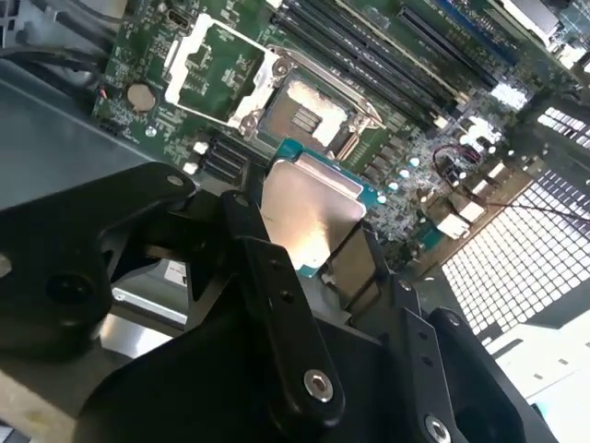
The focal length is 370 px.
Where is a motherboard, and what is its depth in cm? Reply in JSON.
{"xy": [378, 83], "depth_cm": 26.8}
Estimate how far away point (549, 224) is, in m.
0.24
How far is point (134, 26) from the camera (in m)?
0.25
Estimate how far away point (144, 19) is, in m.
0.25
